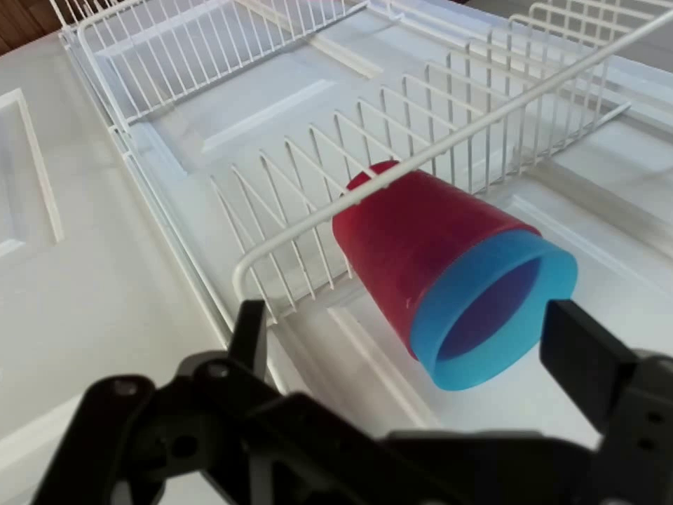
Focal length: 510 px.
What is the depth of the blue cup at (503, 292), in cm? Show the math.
True span ≈ 6.8 cm
Opposite edges: (426, 370), (552, 244)
Span in the image = sqrt((552 - 426)^2 + (370 - 244)^2) = 178 px
Distance from the camera = focal length * true span / span in the image = 510 * 6.8 / 178 = 19.5 cm
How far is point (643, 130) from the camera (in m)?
0.34
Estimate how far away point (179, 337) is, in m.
0.32
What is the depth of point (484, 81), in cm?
41.7
